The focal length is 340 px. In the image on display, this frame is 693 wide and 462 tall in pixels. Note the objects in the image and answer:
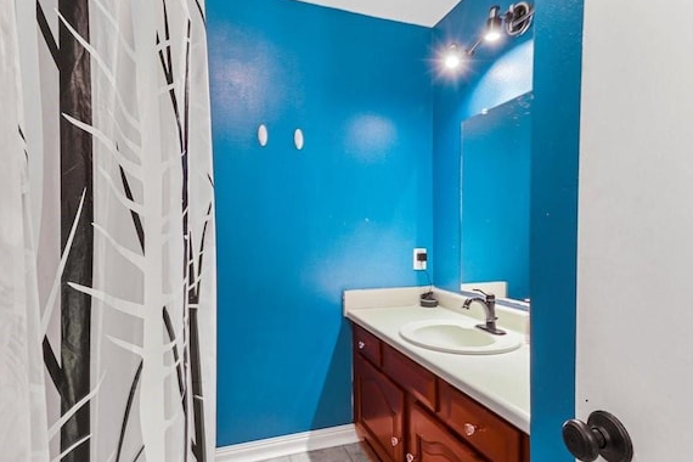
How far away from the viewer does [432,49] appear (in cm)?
208

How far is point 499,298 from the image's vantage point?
1.64 meters

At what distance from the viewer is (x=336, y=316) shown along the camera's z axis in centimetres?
195

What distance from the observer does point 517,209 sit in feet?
5.12

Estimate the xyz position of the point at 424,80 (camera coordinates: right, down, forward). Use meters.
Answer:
(0.47, -0.91, 2.08)

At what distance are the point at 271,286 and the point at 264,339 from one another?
288 millimetres

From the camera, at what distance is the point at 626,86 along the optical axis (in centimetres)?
49

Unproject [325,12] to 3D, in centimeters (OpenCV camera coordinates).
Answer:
(-12, -119, 189)

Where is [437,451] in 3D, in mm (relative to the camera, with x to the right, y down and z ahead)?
(311, 760, 1177)

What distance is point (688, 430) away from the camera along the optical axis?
0.42 metres

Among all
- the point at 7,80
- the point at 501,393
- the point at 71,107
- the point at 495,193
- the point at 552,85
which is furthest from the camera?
the point at 495,193

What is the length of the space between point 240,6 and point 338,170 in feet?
3.17

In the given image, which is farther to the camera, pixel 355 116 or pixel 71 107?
pixel 355 116

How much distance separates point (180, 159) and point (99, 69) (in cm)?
14

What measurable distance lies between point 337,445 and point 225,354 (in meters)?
0.83

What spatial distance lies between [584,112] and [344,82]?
156 cm

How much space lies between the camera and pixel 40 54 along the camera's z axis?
38 cm

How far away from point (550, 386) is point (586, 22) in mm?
643

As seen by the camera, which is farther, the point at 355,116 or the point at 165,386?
the point at 355,116

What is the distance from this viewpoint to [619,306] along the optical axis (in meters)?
0.50

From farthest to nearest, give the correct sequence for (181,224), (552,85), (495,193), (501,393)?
(495,193) → (501,393) → (552,85) → (181,224)

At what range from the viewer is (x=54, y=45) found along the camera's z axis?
1.25 feet
